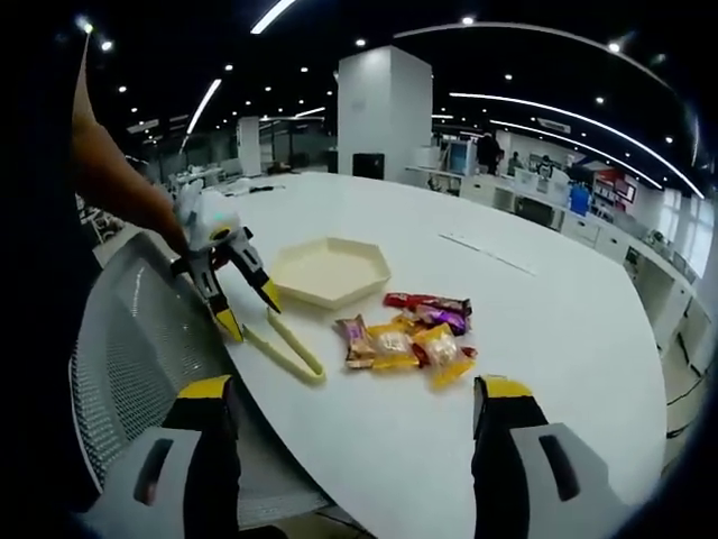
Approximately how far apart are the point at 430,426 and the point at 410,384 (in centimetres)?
5.7

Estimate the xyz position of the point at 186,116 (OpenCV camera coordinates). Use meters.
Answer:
(-4.152, -3.949, 3.749)

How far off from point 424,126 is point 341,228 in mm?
3245

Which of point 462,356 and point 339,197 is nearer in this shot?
point 462,356

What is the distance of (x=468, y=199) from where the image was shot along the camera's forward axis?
2.223 m

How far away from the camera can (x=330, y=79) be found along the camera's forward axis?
12.543 feet

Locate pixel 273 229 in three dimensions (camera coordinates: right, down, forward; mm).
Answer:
(-236, -134, 655)

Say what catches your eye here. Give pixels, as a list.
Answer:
- chair (123,371)

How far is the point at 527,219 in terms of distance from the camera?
2.578 m

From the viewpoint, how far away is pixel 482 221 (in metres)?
0.779

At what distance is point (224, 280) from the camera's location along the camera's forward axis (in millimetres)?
420

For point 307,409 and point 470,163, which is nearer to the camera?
point 307,409

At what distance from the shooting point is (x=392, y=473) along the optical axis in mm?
153

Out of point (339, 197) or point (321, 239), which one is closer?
point (321, 239)

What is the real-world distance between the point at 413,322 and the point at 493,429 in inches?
9.96

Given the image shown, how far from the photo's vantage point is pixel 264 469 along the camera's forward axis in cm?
14.5

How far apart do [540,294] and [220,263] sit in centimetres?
59.0

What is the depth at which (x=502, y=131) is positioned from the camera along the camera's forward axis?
4625 millimetres
